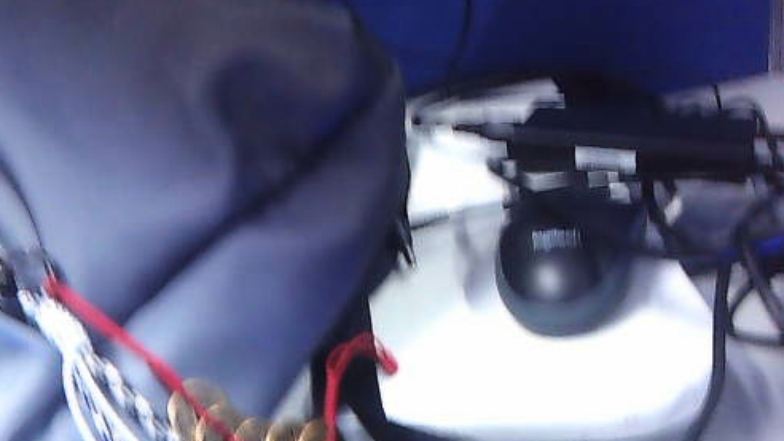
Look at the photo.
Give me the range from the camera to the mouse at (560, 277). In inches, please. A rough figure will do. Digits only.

12

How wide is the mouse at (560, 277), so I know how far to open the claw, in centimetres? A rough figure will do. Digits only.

6

